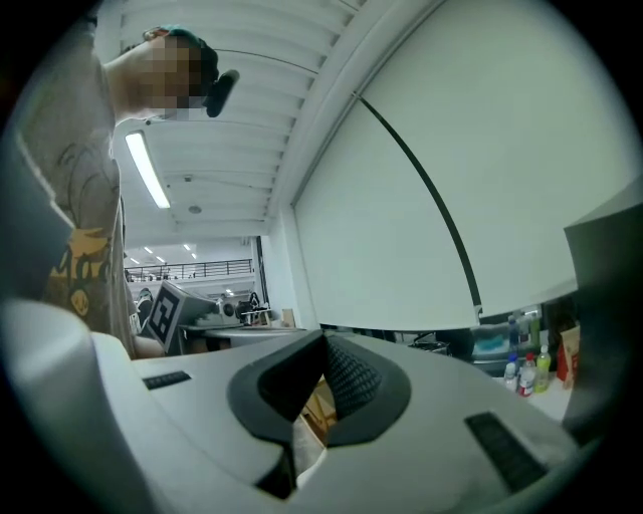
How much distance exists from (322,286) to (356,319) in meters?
0.587

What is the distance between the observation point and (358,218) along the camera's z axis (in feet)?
3.669

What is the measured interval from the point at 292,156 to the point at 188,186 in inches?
63.05

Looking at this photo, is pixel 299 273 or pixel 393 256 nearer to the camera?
pixel 393 256

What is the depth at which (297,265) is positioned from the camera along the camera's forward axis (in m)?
2.038

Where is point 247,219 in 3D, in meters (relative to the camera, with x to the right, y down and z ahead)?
(-1.553, -0.745, 2.916)

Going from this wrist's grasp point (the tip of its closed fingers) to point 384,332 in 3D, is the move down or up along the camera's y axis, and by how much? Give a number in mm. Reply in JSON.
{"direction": "down", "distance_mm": 607}

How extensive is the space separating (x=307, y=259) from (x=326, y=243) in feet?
1.648

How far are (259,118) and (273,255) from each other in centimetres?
219.5

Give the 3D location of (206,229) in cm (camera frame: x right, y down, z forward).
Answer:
(-235.5, -52.5, 262.0)

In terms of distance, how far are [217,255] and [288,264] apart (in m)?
4.293

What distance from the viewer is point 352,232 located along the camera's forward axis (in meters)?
1.189

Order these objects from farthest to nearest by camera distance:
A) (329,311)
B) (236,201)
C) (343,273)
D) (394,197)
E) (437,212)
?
(236,201) → (329,311) → (343,273) → (394,197) → (437,212)

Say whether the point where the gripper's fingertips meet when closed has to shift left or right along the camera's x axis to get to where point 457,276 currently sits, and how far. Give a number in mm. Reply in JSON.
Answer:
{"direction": "right", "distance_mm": 628}

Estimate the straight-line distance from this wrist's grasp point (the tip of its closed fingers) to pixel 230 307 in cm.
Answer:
14.7

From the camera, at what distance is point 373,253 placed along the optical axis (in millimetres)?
1017

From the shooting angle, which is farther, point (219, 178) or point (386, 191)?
point (219, 178)

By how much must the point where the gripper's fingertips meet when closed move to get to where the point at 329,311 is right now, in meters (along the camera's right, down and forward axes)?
(0.077, 0.562, 1.480)

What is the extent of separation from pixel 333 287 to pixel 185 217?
9.611 ft

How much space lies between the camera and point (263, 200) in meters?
2.531

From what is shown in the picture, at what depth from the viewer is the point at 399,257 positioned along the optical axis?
840 millimetres

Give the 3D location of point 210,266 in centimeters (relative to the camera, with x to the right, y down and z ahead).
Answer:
(-404.0, 41.0, 474.0)

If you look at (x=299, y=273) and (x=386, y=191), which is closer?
(x=386, y=191)

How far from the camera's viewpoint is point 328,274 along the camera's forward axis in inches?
61.18

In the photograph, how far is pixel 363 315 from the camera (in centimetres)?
113.3

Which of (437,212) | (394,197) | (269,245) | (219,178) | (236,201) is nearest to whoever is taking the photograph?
(437,212)

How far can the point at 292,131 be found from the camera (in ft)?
4.774
